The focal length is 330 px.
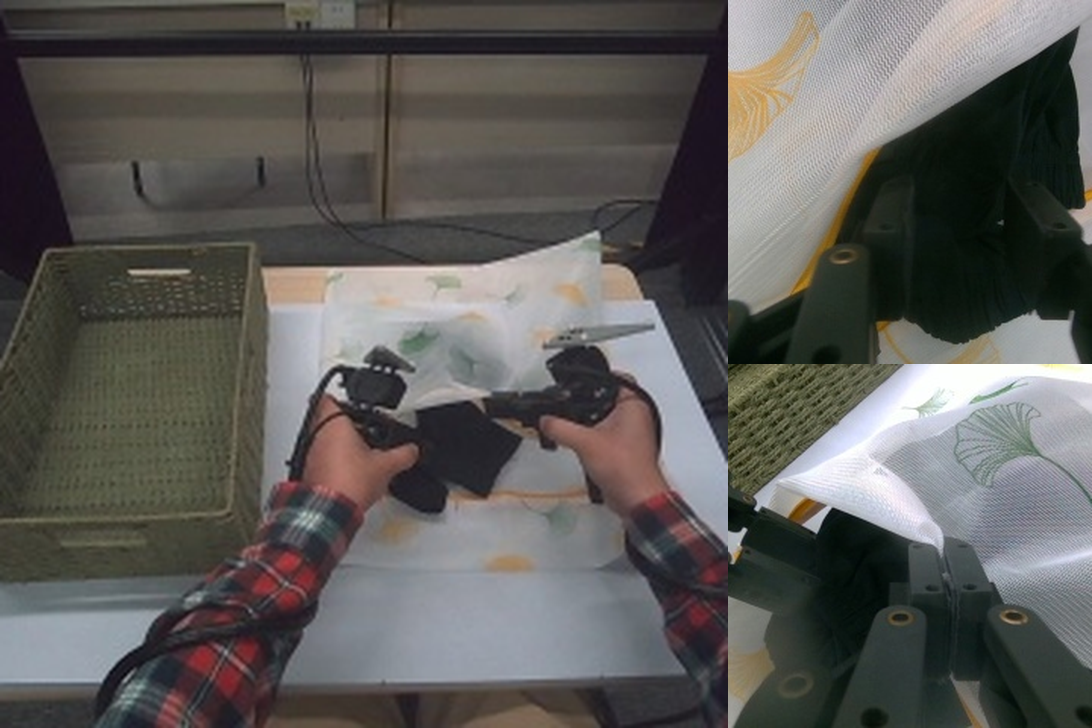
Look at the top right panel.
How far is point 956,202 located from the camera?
0.405ft

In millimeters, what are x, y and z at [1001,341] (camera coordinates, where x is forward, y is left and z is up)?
(148, -42, -73)

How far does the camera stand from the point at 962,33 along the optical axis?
3.09 inches

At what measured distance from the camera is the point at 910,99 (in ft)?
0.278

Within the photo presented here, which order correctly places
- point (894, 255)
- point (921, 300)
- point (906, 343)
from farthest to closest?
point (906, 343) → point (921, 300) → point (894, 255)

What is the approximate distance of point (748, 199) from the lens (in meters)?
0.133

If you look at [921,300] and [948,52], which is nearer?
[948,52]

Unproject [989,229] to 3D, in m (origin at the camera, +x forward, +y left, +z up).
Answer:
(0.126, -0.031, -0.018)

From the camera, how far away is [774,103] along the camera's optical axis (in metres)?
0.144

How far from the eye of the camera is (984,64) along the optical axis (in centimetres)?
8.0

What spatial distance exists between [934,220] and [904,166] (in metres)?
0.023

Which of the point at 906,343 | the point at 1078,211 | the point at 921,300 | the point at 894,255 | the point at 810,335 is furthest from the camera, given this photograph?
the point at 1078,211

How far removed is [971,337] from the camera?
11.6cm

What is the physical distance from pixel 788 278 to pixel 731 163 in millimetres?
56

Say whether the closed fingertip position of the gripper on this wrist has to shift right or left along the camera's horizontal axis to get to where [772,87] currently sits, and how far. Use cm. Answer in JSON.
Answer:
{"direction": "left", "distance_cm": 7.6}

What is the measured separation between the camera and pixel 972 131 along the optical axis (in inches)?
4.80

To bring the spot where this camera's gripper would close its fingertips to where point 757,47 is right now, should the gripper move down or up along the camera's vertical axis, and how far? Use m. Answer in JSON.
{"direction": "up", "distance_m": 0.067}

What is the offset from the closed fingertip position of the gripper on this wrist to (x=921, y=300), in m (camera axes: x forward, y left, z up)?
(0.001, 0.012, -0.035)

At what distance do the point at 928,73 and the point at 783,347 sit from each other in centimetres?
6.7

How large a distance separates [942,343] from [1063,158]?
106mm

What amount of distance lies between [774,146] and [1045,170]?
0.407 ft

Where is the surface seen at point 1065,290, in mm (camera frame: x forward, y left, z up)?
(73, -35, -25)

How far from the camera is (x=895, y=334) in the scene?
13.5cm

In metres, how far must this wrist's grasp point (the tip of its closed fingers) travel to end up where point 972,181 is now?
0.014

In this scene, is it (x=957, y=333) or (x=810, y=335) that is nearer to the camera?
(x=810, y=335)

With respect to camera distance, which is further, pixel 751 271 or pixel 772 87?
pixel 772 87
